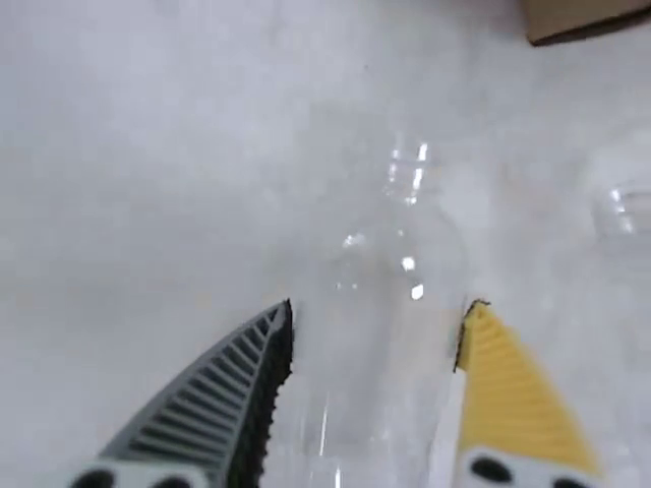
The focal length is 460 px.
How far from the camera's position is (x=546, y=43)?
11.8cm

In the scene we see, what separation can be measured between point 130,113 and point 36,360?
0.288 feet

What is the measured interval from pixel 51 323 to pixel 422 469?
0.419 ft

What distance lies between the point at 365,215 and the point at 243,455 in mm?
72

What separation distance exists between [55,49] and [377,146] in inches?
3.56

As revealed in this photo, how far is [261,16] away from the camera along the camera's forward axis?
0.390ft

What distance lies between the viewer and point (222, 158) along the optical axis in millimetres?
129

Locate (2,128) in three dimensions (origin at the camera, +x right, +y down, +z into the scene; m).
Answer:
(-0.091, -0.033, 0.129)

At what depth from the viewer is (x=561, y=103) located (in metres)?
0.122

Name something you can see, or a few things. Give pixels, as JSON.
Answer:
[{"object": "clear bottle", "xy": [392, 253]}]

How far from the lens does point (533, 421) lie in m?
0.086

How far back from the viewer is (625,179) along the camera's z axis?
127 millimetres

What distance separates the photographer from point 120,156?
0.130 meters

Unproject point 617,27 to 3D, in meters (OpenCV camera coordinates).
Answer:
(0.074, -0.056, 0.117)

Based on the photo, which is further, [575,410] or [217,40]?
[575,410]

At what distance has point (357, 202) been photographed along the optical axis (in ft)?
0.430
